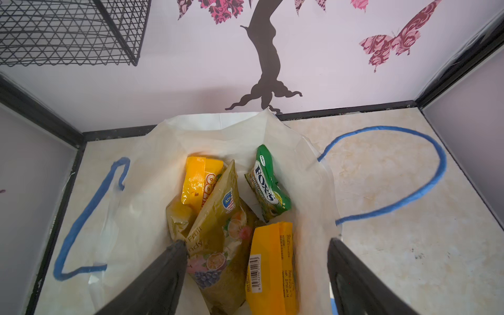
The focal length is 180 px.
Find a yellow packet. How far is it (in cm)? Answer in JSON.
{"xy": [270, 289], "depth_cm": 25.5}
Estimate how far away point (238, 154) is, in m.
0.394
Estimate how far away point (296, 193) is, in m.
0.320
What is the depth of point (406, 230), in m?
0.450
